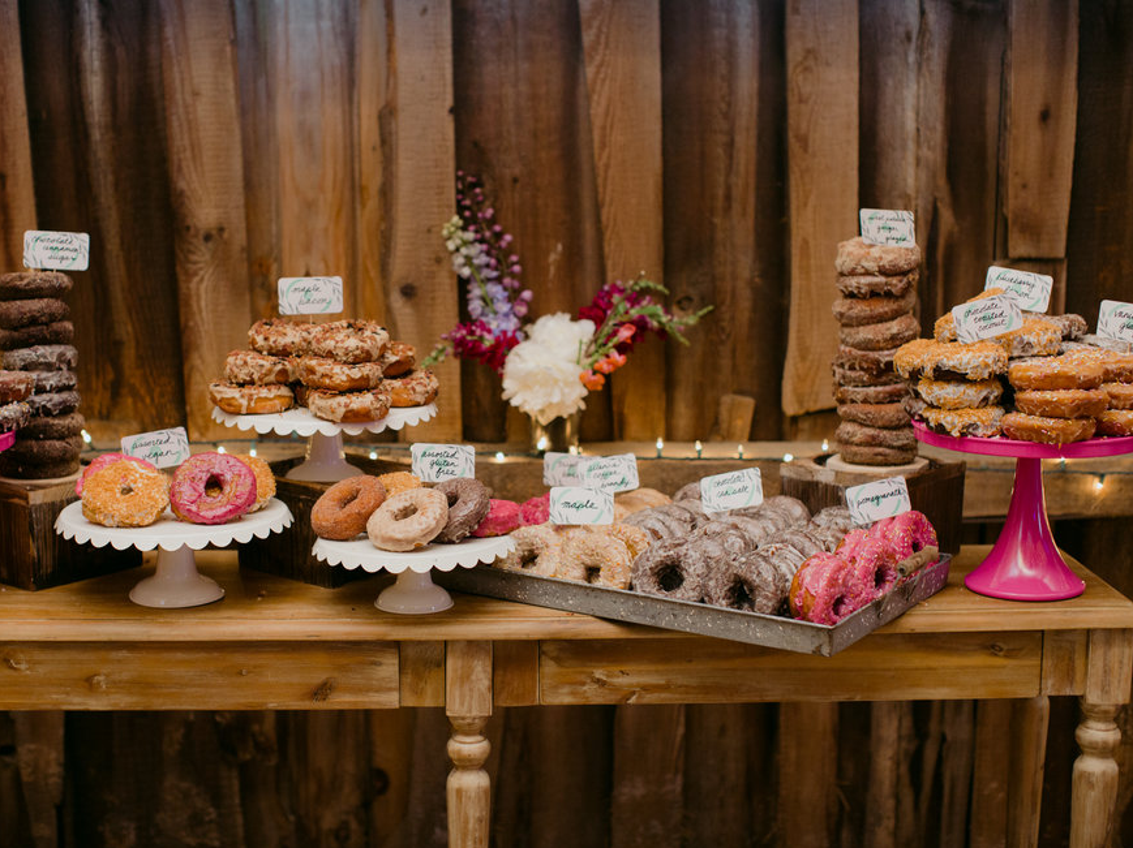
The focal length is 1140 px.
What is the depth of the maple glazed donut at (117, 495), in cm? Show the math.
Edge pixels: (77, 488), (169, 488)
Actual span ≈ 16.8 cm
Span in pixels = 169 - 77 = 92 px
Distance = focal length · actual span / span in pixels = 1140 · 16.8 / 92 = 208.2 cm
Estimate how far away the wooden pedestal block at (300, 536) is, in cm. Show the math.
Edge pixels: (351, 455), (311, 584)
Actual span ≈ 27.8 cm
Span in pixels = √((351 - 311)² + (584 - 455)²) = 135 px
Distance = focal length · actual span / span in pixels = 1140 · 27.8 / 135 = 234.8 cm
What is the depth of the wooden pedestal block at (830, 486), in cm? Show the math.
Edge pixels: (780, 488), (963, 509)
Actual span ≈ 38.8 cm
Span in pixels = √((963 - 780)² + (509 - 488)²) = 184 px
Distance = focal length · actual span / span in pixels = 1140 · 38.8 / 184 = 240.4 cm
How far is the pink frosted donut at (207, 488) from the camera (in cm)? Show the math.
Edge pixels: (169, 488), (257, 488)
Actual span ≈ 16.1 cm
Span in pixels = 257 - 169 = 88 px
Distance = focal length · actual span / span in pixels = 1140 · 16.1 / 88 = 208.6 cm
